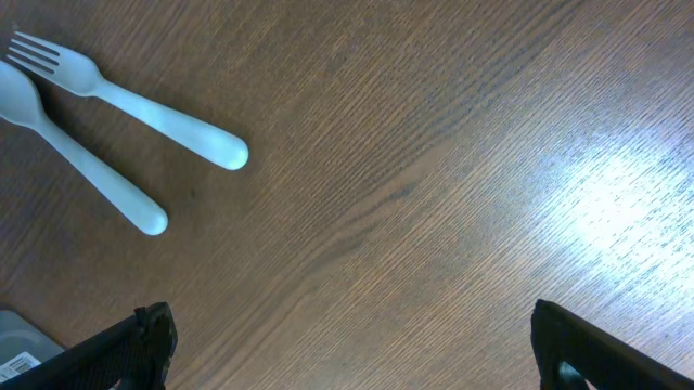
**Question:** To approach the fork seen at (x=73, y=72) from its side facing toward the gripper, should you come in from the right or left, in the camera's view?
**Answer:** right

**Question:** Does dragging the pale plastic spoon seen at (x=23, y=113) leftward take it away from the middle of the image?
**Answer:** yes

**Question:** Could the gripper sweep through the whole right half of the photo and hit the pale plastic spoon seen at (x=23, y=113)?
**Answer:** no

